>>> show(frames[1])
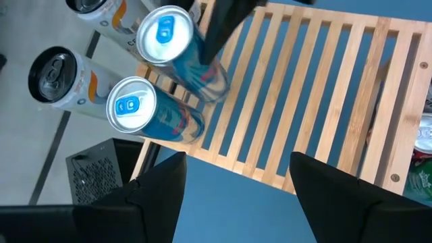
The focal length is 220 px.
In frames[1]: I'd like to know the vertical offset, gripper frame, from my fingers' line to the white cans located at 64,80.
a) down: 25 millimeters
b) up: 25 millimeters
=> b
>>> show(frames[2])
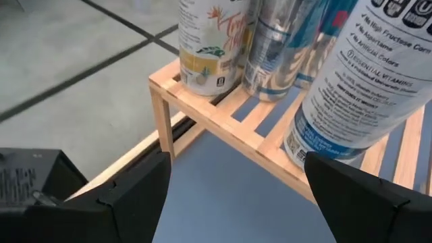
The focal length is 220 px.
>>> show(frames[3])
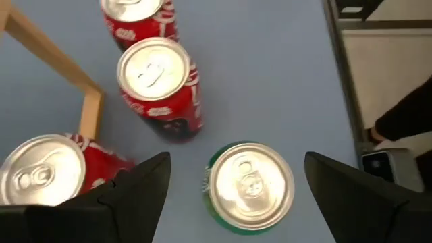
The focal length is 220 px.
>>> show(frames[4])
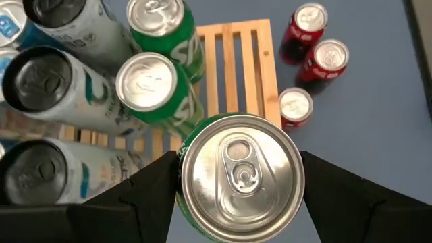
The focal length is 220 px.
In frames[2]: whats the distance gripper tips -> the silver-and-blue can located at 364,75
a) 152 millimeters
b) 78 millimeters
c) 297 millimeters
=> b
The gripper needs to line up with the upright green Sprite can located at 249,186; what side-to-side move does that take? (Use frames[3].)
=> right: 10 millimeters
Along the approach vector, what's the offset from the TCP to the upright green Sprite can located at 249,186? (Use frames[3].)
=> 19 millimeters
